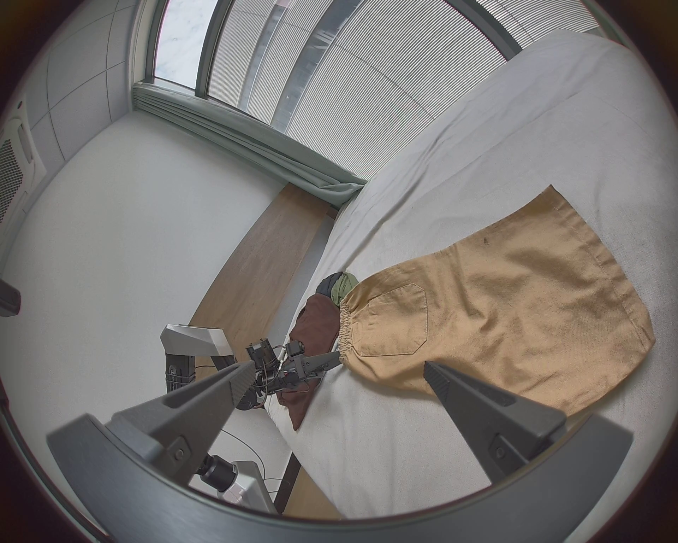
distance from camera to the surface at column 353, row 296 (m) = 0.415
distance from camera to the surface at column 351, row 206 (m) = 1.182
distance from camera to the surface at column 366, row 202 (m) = 0.946
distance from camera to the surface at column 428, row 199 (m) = 0.451
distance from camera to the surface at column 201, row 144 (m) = 1.091
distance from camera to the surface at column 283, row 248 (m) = 1.142
